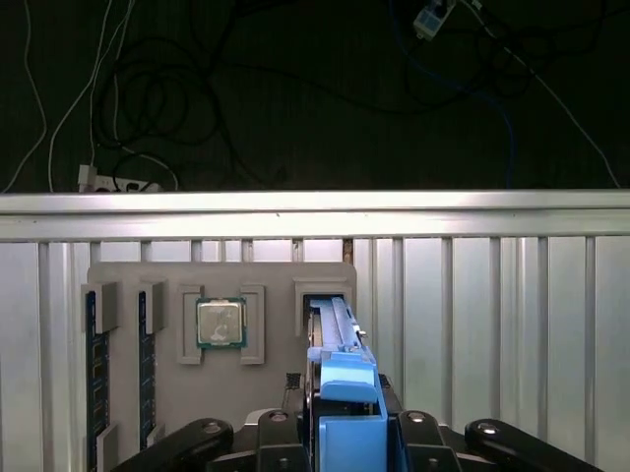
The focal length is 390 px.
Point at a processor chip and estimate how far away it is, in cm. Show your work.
Position in the image: (221, 323)
Edges: (196, 323), (244, 323)
Size in the image = 244 − 196 = 48 px
Real size ≈ 3.6 cm
Depth = focal length × real size / size in the image = 390 × 3.6 / 48 = 29.2 cm
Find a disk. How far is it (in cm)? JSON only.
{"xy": [333, 330], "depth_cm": 18.9}
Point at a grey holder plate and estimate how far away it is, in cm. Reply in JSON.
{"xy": [266, 383], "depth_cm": 30.1}
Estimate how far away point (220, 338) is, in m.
0.288
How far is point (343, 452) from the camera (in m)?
0.113
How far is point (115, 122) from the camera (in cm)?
112.6
